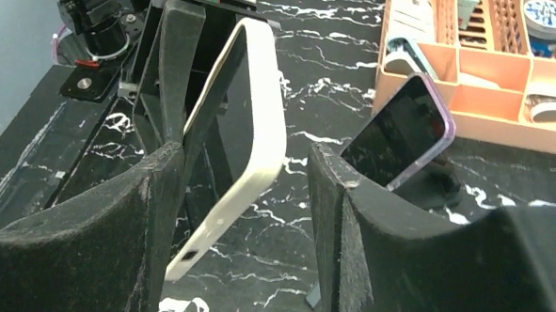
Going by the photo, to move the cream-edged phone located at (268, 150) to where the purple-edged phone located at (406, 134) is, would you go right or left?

Right.

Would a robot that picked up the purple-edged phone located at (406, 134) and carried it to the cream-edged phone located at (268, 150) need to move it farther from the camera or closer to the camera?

Closer.

